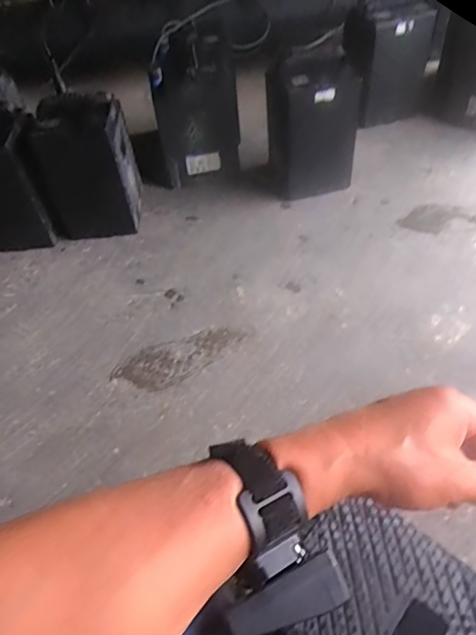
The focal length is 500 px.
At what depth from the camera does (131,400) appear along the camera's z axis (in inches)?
32.85

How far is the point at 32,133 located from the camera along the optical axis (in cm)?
92.5

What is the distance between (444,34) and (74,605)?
1.507m

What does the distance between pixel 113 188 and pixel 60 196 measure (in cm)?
13.0

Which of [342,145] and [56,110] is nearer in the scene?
[56,110]

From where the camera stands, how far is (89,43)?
1.194 metres

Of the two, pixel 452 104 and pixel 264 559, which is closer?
pixel 264 559

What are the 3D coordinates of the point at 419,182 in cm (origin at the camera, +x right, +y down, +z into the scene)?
(40.9, -30.4, 111.7)

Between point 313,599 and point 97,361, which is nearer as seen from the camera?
point 313,599

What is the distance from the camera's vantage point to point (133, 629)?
0.746 ft

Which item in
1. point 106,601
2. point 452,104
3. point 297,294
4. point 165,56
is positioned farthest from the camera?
point 452,104

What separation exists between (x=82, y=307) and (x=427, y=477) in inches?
32.15

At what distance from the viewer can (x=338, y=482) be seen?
0.277 meters

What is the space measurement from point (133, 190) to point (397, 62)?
684 mm

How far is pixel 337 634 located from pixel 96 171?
0.930 meters

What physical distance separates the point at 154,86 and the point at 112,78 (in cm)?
39.9

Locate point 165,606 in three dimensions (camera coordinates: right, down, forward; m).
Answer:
(-0.034, 0.137, 0.235)

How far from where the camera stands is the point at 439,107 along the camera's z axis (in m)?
1.243

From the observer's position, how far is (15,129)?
0.900 m

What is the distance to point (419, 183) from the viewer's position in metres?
1.116

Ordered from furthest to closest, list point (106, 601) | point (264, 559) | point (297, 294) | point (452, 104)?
point (452, 104)
point (297, 294)
point (264, 559)
point (106, 601)

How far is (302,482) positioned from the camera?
0.890ft

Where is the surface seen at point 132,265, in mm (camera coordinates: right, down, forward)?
(-217, -108, 1023)
